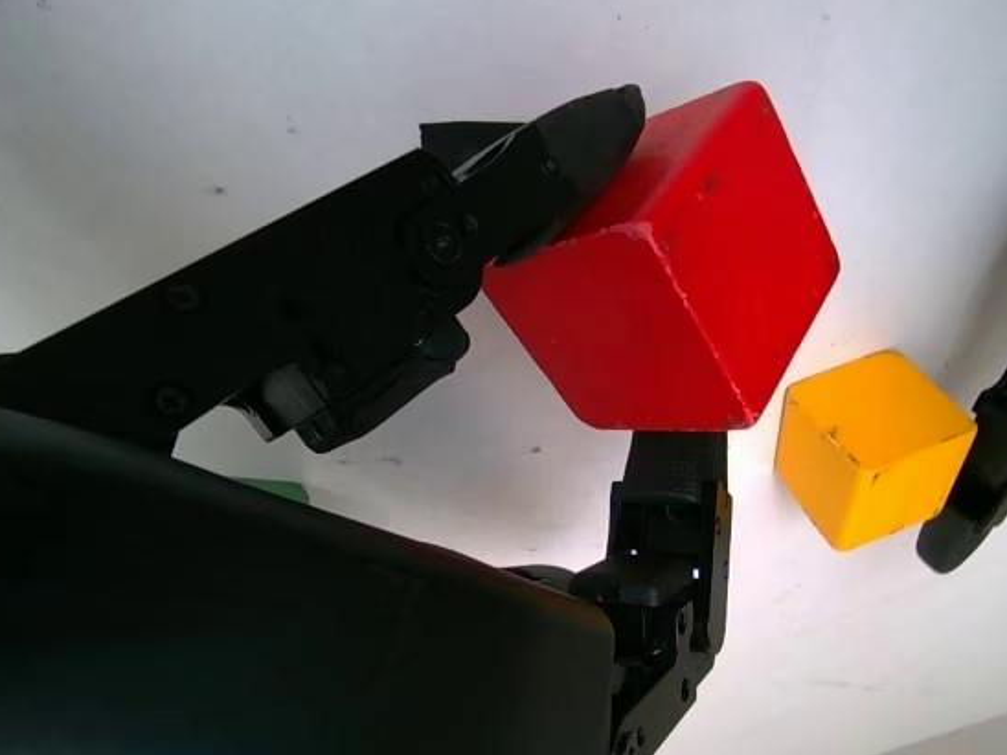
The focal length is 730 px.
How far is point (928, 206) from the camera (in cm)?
23.3
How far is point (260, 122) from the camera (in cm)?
15.1
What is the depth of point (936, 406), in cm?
24.8
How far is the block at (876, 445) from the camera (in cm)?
26.1
